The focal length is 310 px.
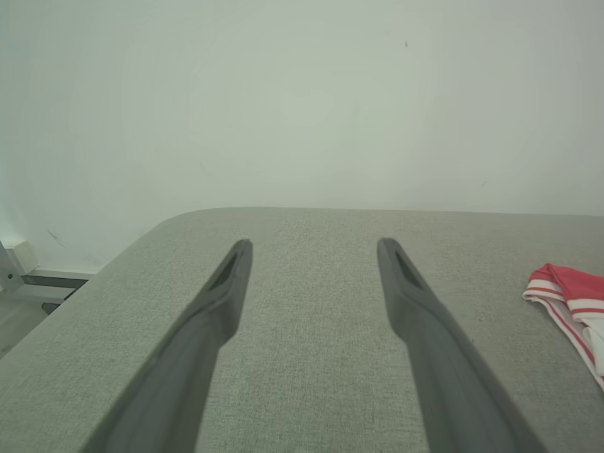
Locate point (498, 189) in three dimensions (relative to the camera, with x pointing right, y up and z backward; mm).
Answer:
(417, 78, -633)

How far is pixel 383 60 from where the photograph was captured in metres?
0.570

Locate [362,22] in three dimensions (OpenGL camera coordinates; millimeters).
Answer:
(108, 363, -550)

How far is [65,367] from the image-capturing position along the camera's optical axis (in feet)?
0.824

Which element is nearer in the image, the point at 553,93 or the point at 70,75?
the point at 553,93

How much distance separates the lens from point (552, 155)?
1.930ft

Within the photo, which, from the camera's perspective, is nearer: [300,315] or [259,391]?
[259,391]

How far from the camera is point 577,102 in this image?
1.784 ft

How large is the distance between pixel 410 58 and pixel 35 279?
111.7 cm

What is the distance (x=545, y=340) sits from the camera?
0.235 meters

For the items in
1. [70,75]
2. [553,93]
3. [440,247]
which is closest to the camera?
[440,247]

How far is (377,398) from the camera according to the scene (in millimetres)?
209

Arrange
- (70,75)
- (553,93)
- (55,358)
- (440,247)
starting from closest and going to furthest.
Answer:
(55,358) → (440,247) → (553,93) → (70,75)

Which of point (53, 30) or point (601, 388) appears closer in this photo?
point (601, 388)

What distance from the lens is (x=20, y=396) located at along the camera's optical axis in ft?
0.751

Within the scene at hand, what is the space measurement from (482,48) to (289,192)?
454mm

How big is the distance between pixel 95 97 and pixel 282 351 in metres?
0.723

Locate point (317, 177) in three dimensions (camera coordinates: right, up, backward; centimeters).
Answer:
(3.5, 10.7, -68.1)

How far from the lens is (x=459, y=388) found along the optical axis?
61mm

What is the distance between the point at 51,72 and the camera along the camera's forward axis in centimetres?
66.9

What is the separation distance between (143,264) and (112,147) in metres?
0.469

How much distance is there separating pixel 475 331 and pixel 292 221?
280 mm

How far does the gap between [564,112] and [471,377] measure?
0.718m
